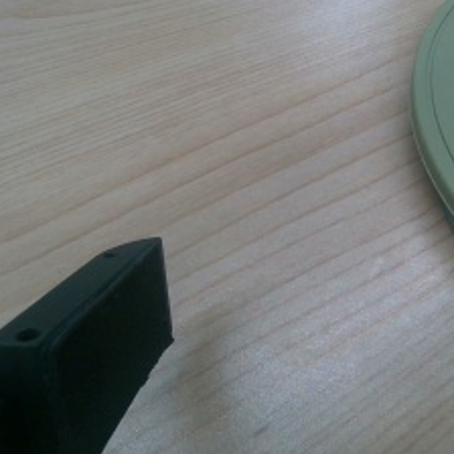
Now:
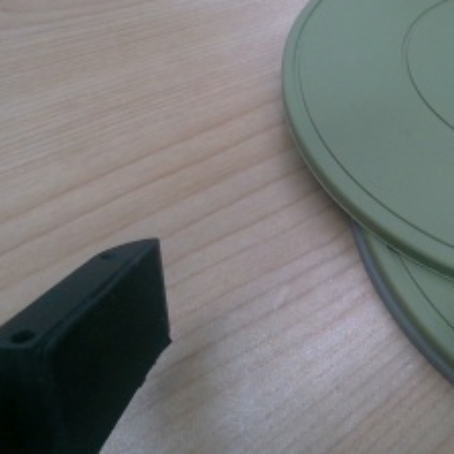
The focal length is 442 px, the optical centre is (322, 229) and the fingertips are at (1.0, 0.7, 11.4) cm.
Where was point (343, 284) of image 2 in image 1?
[436, 257]
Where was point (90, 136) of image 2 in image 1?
[181, 112]
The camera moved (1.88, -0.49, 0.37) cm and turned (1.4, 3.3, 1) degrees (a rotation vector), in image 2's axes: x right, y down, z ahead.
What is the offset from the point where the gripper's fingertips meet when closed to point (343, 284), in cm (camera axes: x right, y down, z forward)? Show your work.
In image 1: (436, 257)
Lens distortion: small
Corrected for the turn = (436, 257) rotated by (-1.4, -3.3, -1) degrees = (410, 266)
Parallax in x = 410 - 343 = 67 px
Pixels from centre = 410 - 322 = 88 px
Depth = (focal length · move right - pixels from centre · move ahead) / parallax = (442 · 1.88 - 88 · 0.37) / 67 = (830.96 - 32.56) / 67 = 798.4 / 67 = 11.9 cm
Right of the camera = (x - centre x) · depth / focal length = (343 - 322) · 11.9 / 442 = 0.6 cm
Down from the camera = (y - centre y) · depth / focal length = (284 - 229) · 11.9 / 442 = 1.5 cm
From the fingertips = (right, down, depth) - fingertips = (0.6, 1.5, 11.9) - (1.0, 0.7, 11.4) = (-0.4, 0.8, 0.5) cm
If I closed now, would that point be between the fingertips? yes
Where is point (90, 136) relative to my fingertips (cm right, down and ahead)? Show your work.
In image 1: (181, 112)
Lens distortion: small
Corrected for the turn = (181, 112) rotated by (-1.4, -3.3, -1) degrees = (151, 124)
Parallax in x = 151 - 90 = 61 px
Pixels from centre = 151 - 322 = -171 px
Depth = (focal length · move right - pixels from centre · move ahead) / parallax = (442 · 1.88 - (-171) · 0.37) / 61 = (830.96 - (-63.27)) / 61 = 894.23 / 61 = 14.7 cm
Right of the camera = (x - centre x) · depth / focal length = (90 - 322) · 14.7 / 442 = -7.7 cm
Down from the camera = (y - centre y) · depth / focal length = (136 - 229) · 14.7 / 442 = -3.1 cm
From the fingertips = (right, down, depth) - fingertips = (-7.7, -3.1, 14.7) - (1.0, 0.7, 11.4) = (-8.7, -3.8, 3.3) cm
If I closed now, would that point be between the fingertips? no
